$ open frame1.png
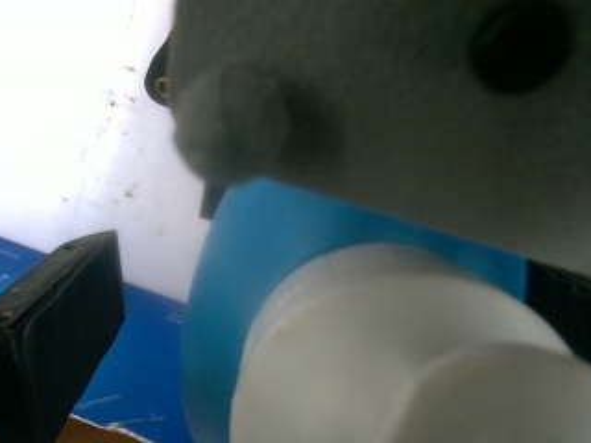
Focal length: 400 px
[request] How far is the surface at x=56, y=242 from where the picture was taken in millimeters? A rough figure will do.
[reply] Approximately 342 millimeters.
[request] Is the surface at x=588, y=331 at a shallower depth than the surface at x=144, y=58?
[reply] Yes
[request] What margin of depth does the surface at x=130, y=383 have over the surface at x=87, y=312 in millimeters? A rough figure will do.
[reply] My estimate is 156 millimeters.
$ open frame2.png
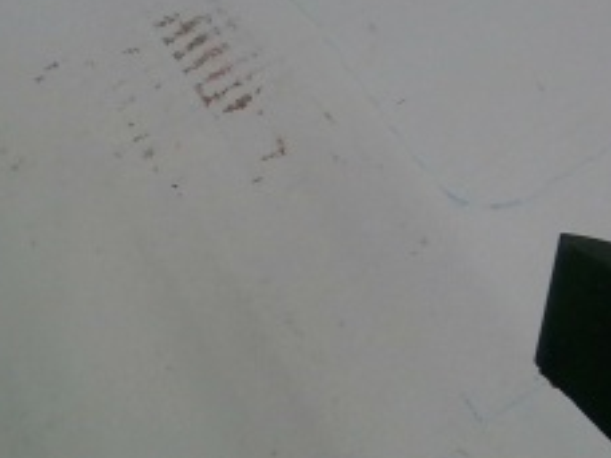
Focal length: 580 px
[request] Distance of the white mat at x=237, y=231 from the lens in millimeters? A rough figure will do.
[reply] Close to 284 millimeters.
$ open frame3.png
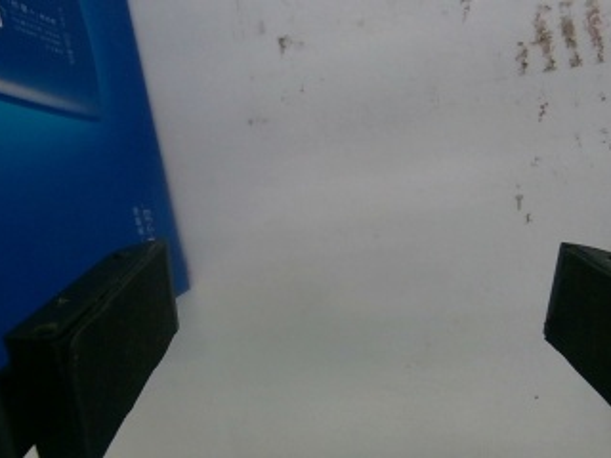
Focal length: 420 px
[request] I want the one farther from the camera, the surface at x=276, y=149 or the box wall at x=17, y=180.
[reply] The farther one is the surface at x=276, y=149.
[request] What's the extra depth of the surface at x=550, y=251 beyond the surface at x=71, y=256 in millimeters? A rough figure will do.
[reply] 50 millimeters farther.
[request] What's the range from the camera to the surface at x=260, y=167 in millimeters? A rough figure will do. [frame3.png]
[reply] The camera is 225 millimeters from the surface at x=260, y=167.
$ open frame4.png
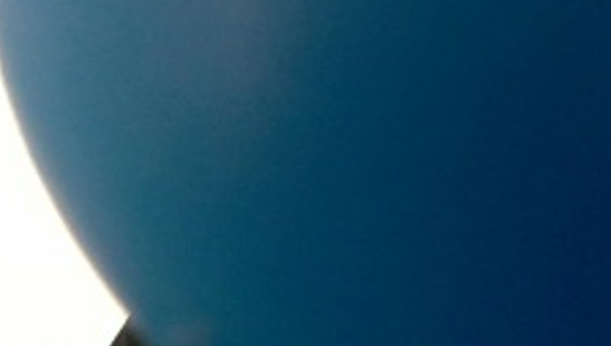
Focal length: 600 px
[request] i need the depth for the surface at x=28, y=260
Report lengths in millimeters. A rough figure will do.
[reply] 202 millimeters, roughly.
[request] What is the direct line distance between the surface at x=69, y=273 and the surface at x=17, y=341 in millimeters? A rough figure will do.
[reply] That's roughly 27 millimeters.
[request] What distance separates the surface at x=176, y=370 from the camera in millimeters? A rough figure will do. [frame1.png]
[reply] About 269 millimeters from the camera.
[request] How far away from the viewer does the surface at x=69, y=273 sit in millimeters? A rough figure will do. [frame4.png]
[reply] 199 millimeters.
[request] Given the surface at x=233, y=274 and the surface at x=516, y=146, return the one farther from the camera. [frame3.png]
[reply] The surface at x=233, y=274, by depth.
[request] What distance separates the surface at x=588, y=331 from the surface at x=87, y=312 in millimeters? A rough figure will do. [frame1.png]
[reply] Roughly 95 millimeters in a straight line.
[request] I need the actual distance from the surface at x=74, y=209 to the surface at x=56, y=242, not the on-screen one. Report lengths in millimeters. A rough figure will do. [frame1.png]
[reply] Best guess: 37 millimeters.
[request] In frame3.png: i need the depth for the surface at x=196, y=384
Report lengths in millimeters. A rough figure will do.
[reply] 255 millimeters, roughly.
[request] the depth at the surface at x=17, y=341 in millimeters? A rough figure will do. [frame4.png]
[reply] Depth: 182 millimeters.
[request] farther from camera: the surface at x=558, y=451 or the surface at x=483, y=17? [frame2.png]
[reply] The surface at x=483, y=17 is more distant.
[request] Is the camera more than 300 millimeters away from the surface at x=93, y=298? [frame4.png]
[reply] No
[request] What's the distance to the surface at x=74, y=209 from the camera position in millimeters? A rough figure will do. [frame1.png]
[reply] The surface at x=74, y=209 sits about 337 millimeters away.
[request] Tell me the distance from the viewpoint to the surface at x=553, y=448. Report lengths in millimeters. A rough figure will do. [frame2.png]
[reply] The surface at x=553, y=448 sits about 274 millimeters away.
